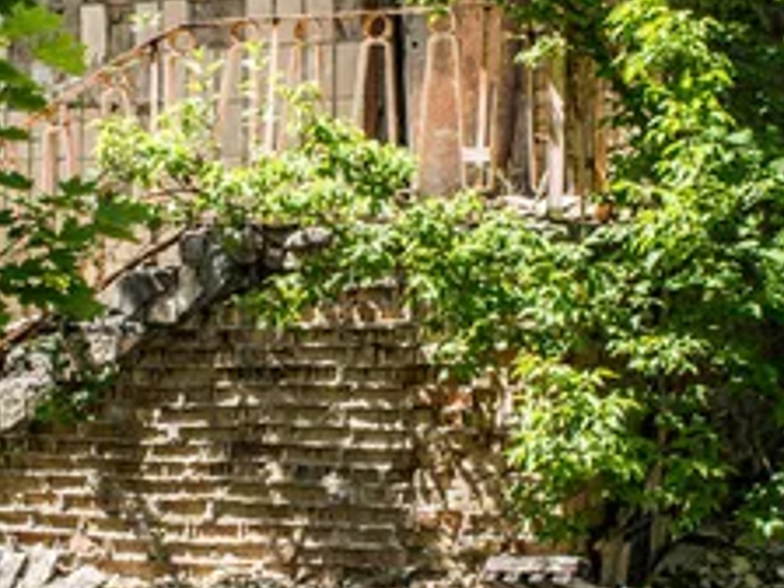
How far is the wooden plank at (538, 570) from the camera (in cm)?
633.6
